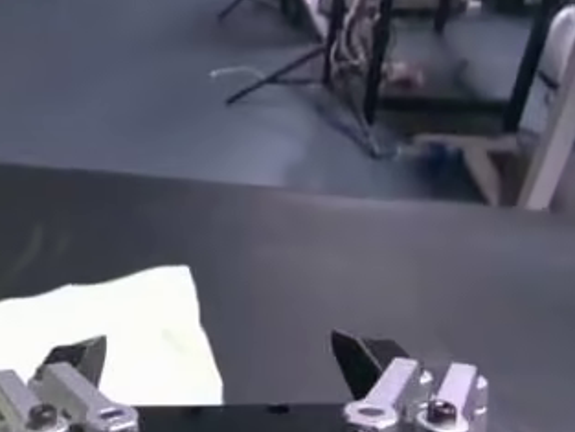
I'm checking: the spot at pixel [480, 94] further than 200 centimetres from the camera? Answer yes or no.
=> yes
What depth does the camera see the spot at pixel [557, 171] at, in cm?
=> That's 155.4 centimetres.
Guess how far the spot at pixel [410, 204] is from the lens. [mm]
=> It's 376 millimetres away.
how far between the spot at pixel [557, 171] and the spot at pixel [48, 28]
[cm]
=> Just about 242.3 centimetres.
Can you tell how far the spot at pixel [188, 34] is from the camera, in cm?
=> Depth: 289.4 centimetres.
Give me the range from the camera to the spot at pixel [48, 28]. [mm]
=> I'd estimate 2892 millimetres.
